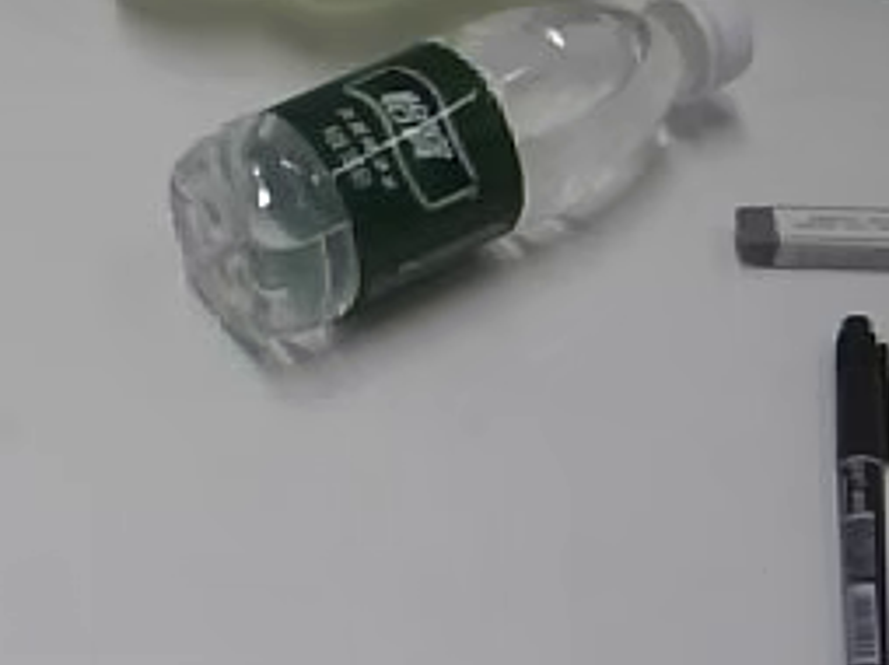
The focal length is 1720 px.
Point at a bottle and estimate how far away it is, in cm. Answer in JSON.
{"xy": [509, 124], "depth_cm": 44.9}
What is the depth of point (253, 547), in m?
0.42
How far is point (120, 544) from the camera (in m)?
0.42
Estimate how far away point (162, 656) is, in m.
0.40
